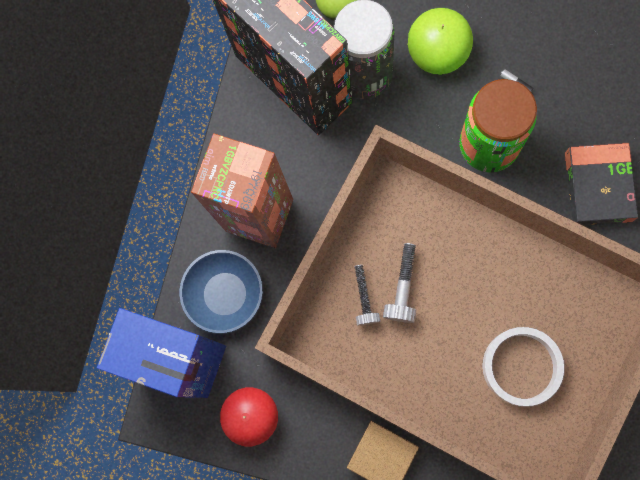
Work out how far the bolt at [403, 290] is from the camera's viewpoint. Use a full sentence. The camera sees the bolt at [403, 290] at a depth of 1030 mm.
Which of the box at [292, 55] and the spot at pixel [565, 38] is the camera farther from? Use a full sentence. Given the box at [292, 55] and the spot at pixel [565, 38], the farther one from the lens is the spot at pixel [565, 38].
camera to the spot at pixel [606, 449] distance pls
Use a full sentence. In this image, the depth of the spot at pixel [606, 449] is roughly 938 mm.
How far away does the spot at pixel [534, 290] sit from the point where this was shot? Use a full sentence. The distance between the lens and the spot at pixel [534, 290] is 1047 mm.
Of the two, the spot at pixel [514, 115] and the spot at pixel [546, 95], which one is farther back? Use a full sentence. Between the spot at pixel [514, 115] and the spot at pixel [546, 95], the one lying at greater depth is the spot at pixel [546, 95].
I want to know how far the spot at pixel [454, 417] is from the camera. Use a full sentence. The camera's distance to the spot at pixel [454, 417] comes out to 1025 mm.
Checking: how far is the spot at pixel [290, 408] from my camera right now? Use a full sentence. The spot at pixel [290, 408] has a depth from the camera of 1042 mm.
